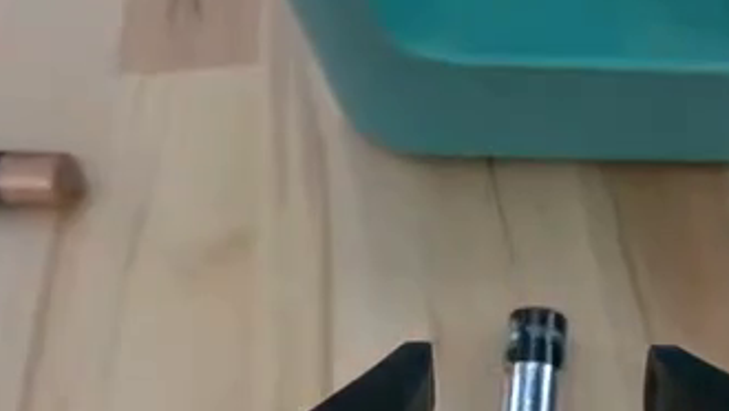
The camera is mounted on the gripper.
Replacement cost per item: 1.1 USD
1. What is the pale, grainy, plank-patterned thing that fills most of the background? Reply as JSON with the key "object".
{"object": "wooden surface"}
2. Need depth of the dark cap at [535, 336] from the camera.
6.3 in
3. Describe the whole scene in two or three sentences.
A light wooden surface is seen close up, with part of a teal container at the upper right and a copper-coloured cylinder end at the left edge. A shiny silver cylinder with a black end stands out near the bottom, between two black gripper fingertips. The picture is somewhat blurry.
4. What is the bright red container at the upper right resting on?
It's teal, not red; a wooden surface.
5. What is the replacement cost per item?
1.1 USD
